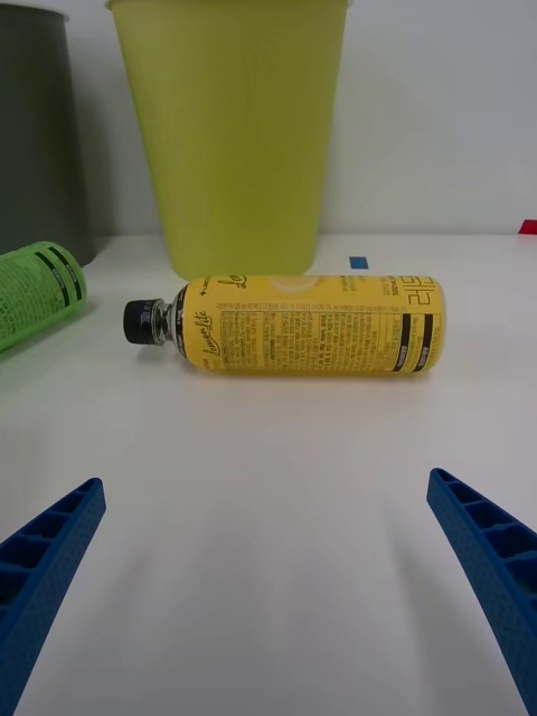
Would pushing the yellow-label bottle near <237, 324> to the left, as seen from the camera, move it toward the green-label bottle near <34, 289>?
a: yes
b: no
a
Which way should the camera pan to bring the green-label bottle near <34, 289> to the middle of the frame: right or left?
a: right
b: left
b
